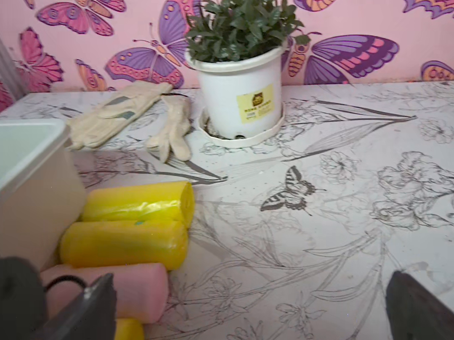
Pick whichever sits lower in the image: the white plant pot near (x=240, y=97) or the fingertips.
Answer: the fingertips
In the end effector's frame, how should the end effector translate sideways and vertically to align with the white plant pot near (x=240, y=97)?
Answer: 0.8 inches to the left; 2.5 inches down
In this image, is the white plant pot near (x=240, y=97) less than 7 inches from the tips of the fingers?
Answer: nope
